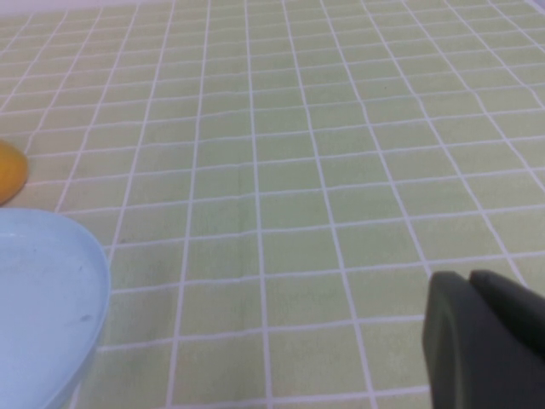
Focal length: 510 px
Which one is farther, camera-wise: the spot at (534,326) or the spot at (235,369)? The spot at (235,369)
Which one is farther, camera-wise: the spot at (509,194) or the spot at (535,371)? The spot at (509,194)
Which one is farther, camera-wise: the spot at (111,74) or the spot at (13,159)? The spot at (111,74)
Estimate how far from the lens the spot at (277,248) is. 0.342 meters
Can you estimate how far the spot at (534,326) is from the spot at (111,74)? 0.539 meters
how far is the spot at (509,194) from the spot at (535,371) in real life 0.324 meters
